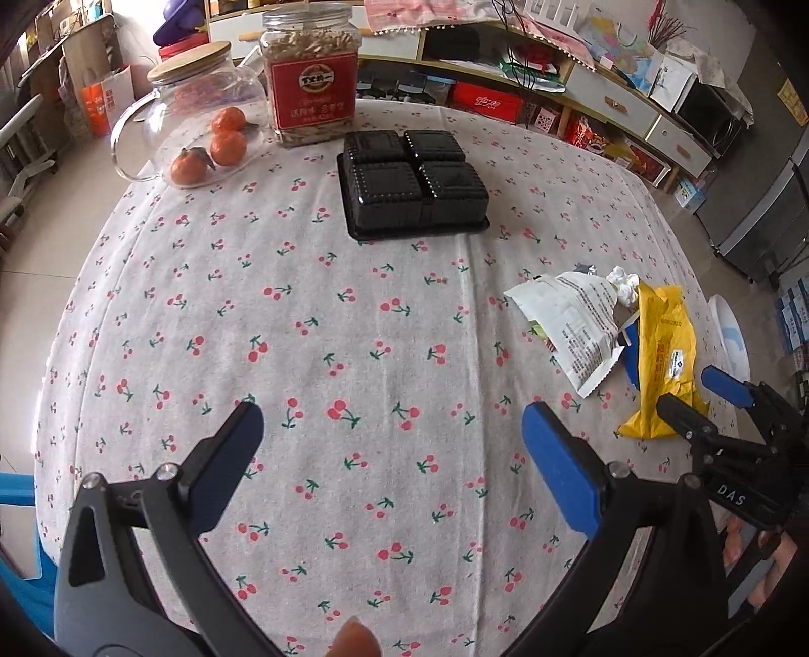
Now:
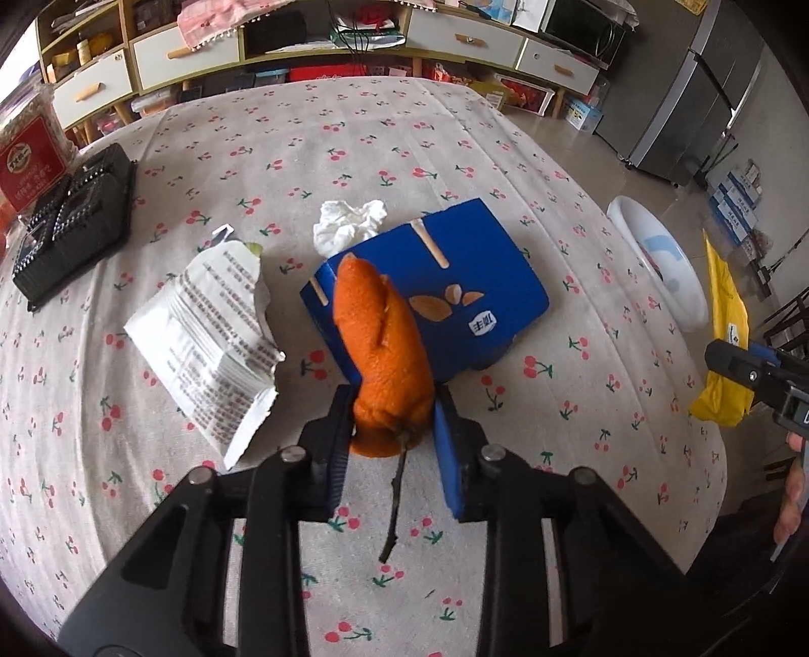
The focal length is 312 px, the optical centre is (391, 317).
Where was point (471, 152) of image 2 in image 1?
[653, 246]
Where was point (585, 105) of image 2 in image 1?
[692, 186]
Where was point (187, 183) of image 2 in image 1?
[507, 199]
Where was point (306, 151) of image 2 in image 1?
[579, 213]
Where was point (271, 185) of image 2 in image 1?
[569, 232]
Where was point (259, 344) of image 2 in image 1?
[616, 336]
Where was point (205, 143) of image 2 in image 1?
[501, 166]
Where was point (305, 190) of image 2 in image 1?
[588, 245]
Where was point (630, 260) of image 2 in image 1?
[716, 341]
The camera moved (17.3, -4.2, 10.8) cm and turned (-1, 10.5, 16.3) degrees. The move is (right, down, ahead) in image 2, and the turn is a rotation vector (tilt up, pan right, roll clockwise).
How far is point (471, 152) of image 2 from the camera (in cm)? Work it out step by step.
Match in image 1: (653, 246)
Lens distortion: too large to triangulate
Depth ~ 22.8 cm
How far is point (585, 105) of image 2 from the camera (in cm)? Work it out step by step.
Match in image 1: (692, 186)
Lens distortion: too large to triangulate
Depth ~ 107.7 cm
